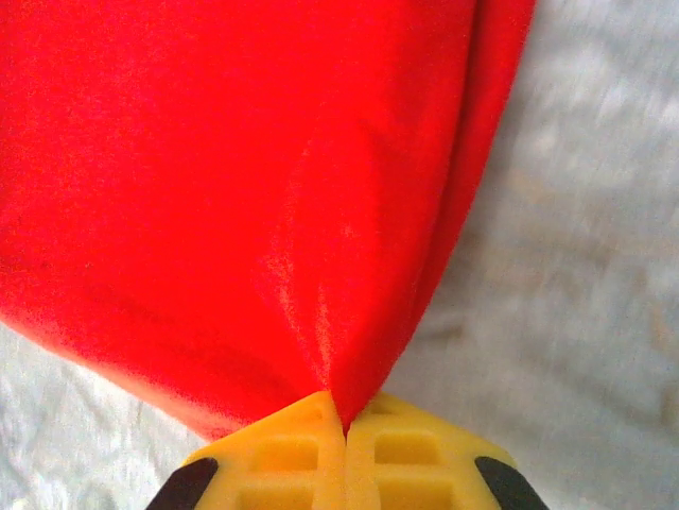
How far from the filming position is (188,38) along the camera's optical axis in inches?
5.62

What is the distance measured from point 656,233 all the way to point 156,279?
15.0 centimetres

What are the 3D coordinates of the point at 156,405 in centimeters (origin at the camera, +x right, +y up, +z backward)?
(-6.6, -5.4, -14.8)

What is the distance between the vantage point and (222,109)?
0.453ft

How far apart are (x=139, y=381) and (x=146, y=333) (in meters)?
0.017

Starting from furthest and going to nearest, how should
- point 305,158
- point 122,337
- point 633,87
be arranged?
point 122,337 > point 305,158 > point 633,87

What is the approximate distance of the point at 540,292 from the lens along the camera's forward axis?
97 mm

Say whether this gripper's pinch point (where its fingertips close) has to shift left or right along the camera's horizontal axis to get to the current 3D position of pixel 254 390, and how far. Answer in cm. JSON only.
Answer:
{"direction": "left", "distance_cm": 2.8}

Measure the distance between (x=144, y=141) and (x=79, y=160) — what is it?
40 mm

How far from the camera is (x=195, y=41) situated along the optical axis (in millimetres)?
141

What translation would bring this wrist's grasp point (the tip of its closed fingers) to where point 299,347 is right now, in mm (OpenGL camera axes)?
(-13, 9, -27)

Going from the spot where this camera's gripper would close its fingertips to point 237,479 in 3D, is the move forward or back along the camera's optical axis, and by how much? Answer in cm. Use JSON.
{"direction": "back", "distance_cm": 3.4}

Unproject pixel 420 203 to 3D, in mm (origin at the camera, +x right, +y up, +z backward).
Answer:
(19, 13, -101)

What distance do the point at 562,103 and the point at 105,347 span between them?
165 millimetres

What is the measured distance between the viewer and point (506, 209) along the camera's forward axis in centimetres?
10.0

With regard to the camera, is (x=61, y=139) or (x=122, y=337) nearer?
(x=122, y=337)

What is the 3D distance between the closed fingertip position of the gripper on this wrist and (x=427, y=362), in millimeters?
29

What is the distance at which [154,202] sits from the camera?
153 millimetres

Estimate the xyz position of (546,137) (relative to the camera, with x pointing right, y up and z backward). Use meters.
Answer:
(0.048, 0.027, -0.095)

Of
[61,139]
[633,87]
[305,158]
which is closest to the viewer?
[633,87]

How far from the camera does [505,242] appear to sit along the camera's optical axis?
0.100 metres

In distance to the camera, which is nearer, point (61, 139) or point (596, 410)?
point (596, 410)

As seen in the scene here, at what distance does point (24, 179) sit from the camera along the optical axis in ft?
0.611

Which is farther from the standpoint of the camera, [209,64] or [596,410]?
[209,64]

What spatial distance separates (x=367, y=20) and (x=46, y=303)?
16.5 centimetres

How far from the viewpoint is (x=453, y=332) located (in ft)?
0.351

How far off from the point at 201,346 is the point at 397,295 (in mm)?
76
